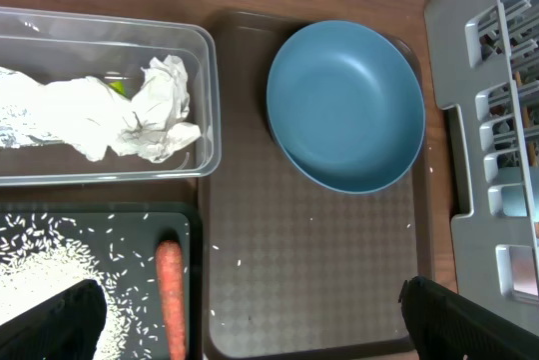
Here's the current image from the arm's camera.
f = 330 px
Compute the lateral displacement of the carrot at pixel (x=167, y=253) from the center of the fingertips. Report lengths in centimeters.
Looks like 8.2 centimeters to the left.
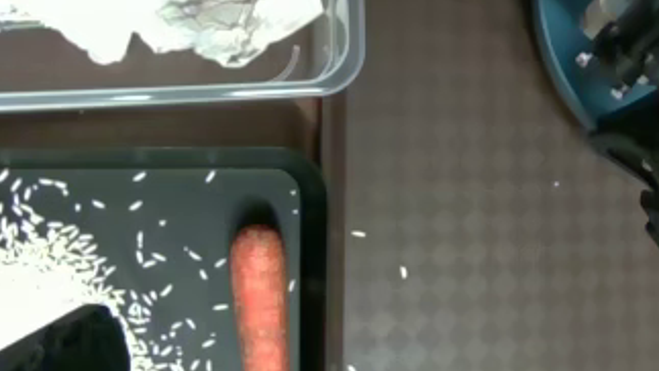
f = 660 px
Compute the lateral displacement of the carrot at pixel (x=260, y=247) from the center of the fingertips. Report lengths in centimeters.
Looks like 7.9 centimeters to the left.
